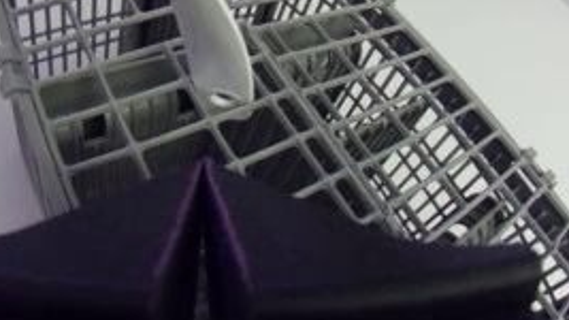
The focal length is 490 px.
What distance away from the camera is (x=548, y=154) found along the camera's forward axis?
0.37 m

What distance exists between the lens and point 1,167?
221 millimetres

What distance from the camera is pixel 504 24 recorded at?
466 millimetres

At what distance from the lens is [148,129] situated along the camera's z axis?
0.14 meters

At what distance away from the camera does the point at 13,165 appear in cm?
22.4

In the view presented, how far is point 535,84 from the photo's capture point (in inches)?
16.62

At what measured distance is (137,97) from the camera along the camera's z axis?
0.13 m

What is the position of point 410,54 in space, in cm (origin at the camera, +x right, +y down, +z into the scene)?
(4.8, -3.8, 17.6)

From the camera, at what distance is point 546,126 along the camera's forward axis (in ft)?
1.28

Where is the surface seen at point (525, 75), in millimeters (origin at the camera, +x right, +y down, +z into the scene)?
(234, -68, 423)

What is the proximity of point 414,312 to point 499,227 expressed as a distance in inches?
4.85

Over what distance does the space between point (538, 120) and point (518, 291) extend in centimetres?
40.3

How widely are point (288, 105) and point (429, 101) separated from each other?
52 mm

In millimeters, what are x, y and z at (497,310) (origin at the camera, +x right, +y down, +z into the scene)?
(22, 17, 46)

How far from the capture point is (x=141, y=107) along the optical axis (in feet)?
0.45
